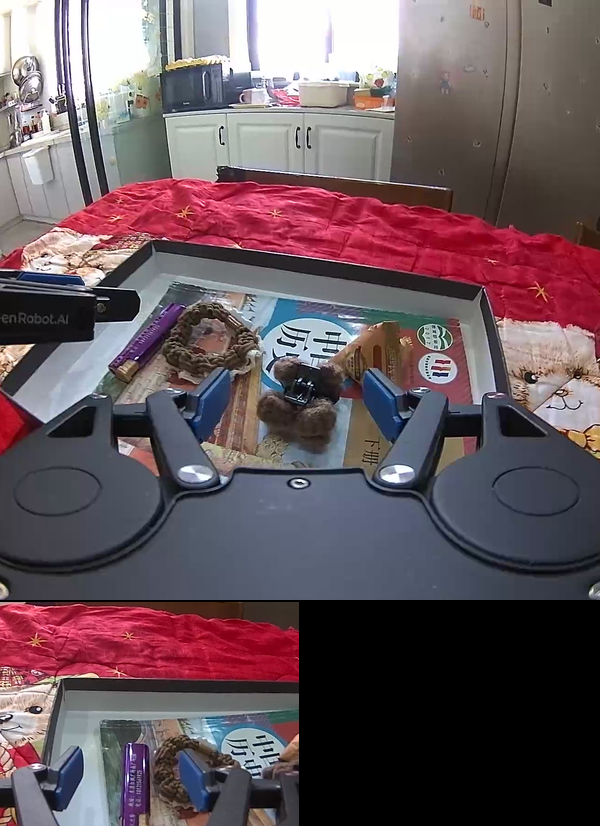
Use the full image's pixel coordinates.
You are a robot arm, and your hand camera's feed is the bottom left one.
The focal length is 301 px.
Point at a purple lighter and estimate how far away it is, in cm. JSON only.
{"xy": [135, 786], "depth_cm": 21.3}
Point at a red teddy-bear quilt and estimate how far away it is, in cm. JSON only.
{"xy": [97, 642], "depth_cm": 41.6}
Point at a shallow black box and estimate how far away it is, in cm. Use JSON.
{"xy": [194, 685], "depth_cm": 30.0}
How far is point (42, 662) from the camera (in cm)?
37.1
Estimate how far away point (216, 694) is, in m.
0.306
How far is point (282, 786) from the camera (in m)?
0.085
